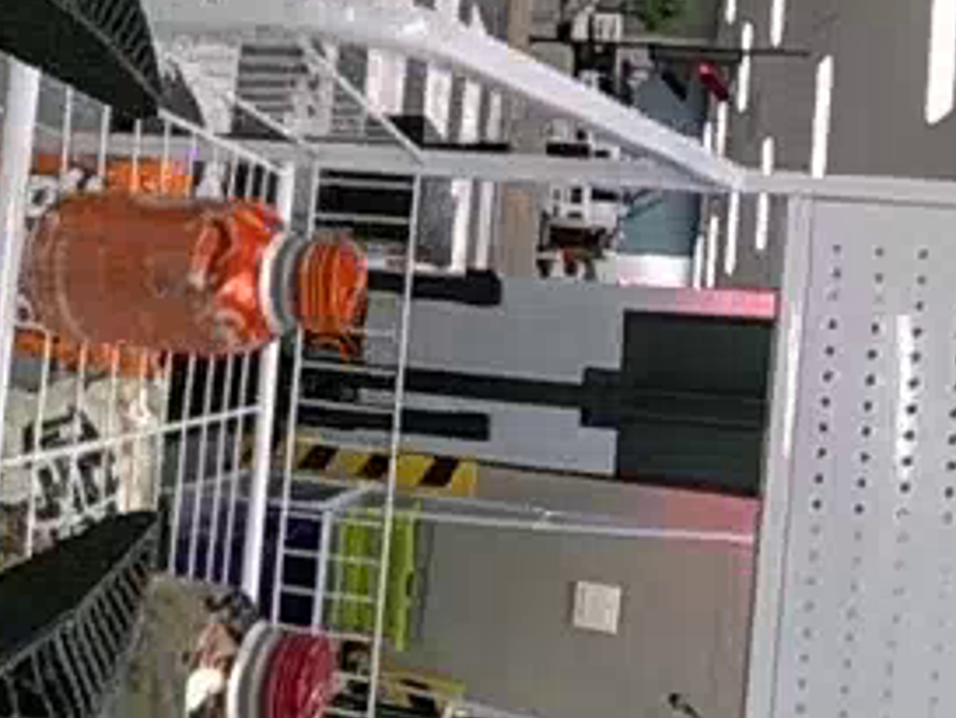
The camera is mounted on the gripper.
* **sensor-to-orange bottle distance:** 28.9 centimetres.
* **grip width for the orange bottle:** 5.9 centimetres.
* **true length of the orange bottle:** 13.5 centimetres.
